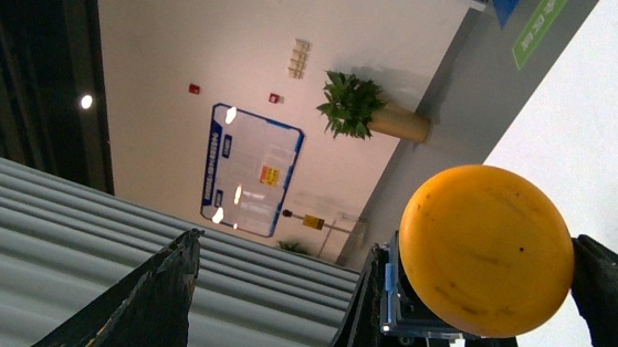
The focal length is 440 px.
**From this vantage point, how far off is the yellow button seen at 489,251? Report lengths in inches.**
3.5

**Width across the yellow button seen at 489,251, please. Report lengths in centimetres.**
3.6

